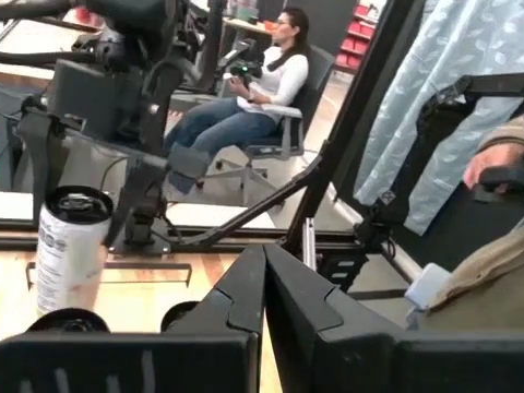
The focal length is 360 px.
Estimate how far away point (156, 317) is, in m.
0.615
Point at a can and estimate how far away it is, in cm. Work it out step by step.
Pixel: (79, 206)
Endpoints: (37, 248), (105, 253)
Size in the image = sqrt((105 - 37)^2 + (253 - 248)^2) = 68 px
True size: about 5.4 cm
Distance from the camera = focal length * true size / size in the image = 360 * 5.4 / 68 = 28.6 cm
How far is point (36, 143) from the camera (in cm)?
27.1
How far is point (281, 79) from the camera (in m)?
2.170
